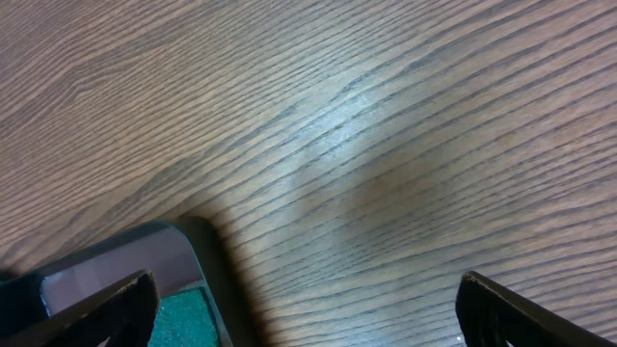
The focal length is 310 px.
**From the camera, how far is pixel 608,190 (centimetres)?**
Approximately 17.9cm.

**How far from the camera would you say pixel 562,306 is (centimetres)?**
Approximately 19.0cm.

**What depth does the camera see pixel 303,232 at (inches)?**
Approximately 8.5in.

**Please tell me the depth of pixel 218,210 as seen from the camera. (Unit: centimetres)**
Approximately 22.7cm.

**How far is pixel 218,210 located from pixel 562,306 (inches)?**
Approximately 9.1in.

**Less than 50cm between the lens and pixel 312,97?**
Yep.

